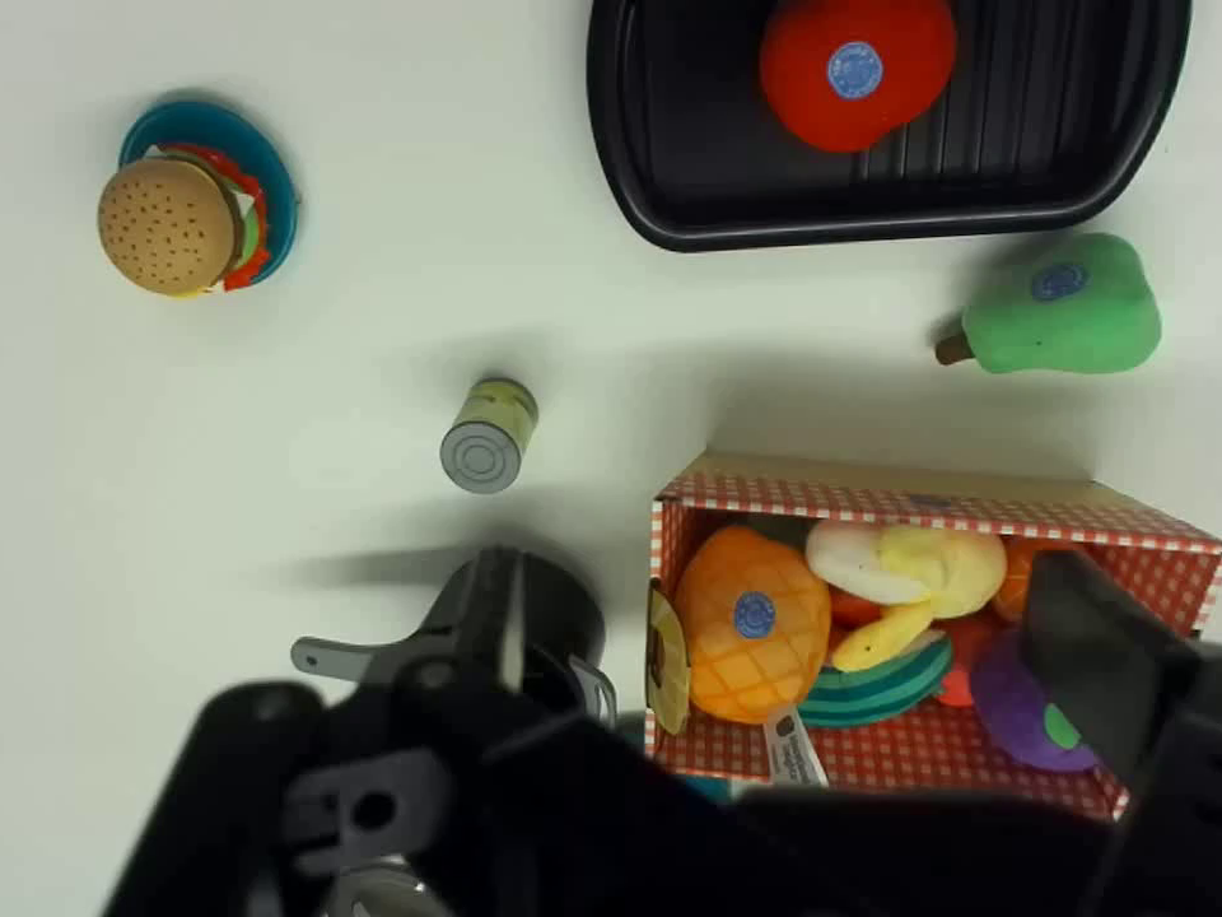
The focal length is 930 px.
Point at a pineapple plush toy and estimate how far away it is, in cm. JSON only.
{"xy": [751, 596], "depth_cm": 45.5}
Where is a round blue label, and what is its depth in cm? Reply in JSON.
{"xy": [853, 65], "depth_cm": 37.1}
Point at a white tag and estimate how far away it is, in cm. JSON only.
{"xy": [791, 755], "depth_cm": 43.1}
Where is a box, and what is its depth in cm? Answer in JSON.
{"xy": [926, 749], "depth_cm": 54.0}
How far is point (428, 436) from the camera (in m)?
0.55
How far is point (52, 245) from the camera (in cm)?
52.1
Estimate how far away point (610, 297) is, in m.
0.50
